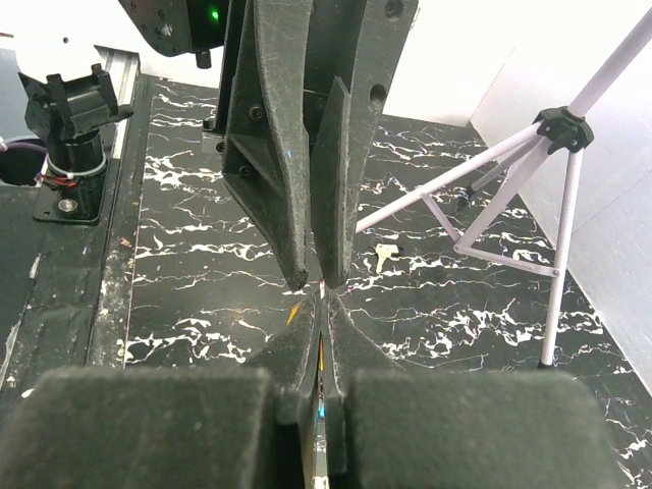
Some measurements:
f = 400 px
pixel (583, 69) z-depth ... 709 mm
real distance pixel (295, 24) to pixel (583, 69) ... 777 mm
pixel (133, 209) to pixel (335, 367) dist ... 518 mm
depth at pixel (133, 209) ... 524 mm
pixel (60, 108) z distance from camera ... 417 mm
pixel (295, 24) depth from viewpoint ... 141 mm
